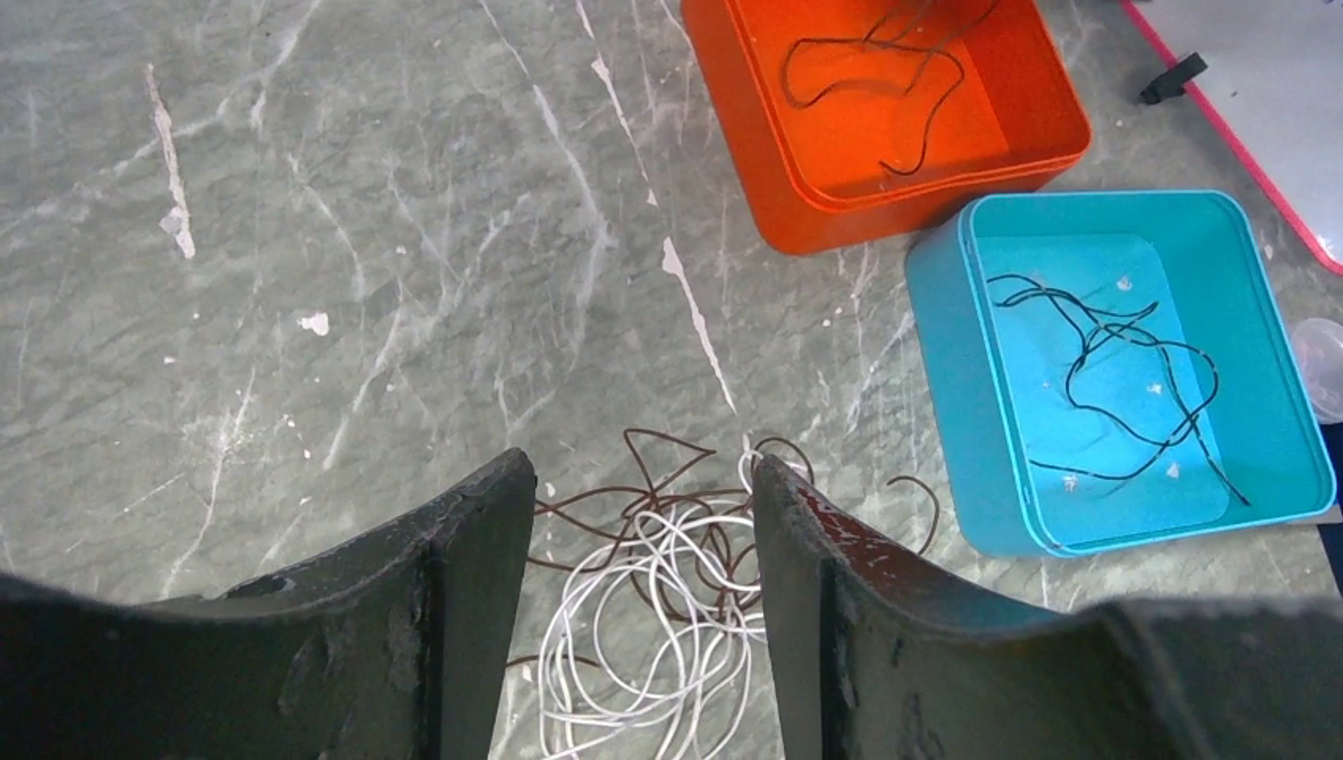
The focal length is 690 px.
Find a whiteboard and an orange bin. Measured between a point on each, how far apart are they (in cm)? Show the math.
Whiteboard: at (1266, 91), depth ~ 42.0 cm
Orange bin: at (944, 122), depth ~ 42.4 cm
Difference in the image plane ~ 20.0 cm
Depth difference = 42.4 - 42.0 = 0.4 cm
Straight-line distance = sqrt(difference in the image plane**2 + depth difference**2) = sqrt(20.0**2 + 0.4**2) = 20.0 cm
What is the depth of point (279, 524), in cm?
29.9
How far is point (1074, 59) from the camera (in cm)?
46.4
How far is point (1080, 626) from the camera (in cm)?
3.8
